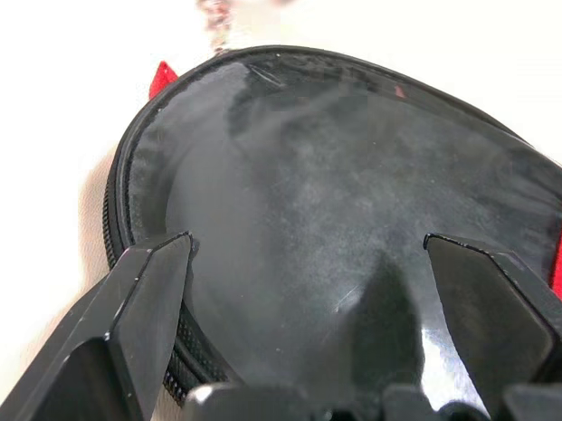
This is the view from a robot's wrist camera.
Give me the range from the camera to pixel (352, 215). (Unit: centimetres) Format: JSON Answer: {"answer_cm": 13.3}
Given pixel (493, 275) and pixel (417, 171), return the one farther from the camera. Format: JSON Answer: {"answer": "pixel (417, 171)"}
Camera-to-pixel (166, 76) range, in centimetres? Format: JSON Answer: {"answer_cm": 14.9}
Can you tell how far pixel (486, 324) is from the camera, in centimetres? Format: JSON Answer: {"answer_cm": 7.5}
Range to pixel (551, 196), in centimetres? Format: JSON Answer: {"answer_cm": 16.2}
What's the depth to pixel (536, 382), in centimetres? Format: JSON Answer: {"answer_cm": 6.1}
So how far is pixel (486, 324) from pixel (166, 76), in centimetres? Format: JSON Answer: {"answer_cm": 14.3}
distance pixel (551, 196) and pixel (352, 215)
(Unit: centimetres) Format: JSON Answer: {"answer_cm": 10.3}
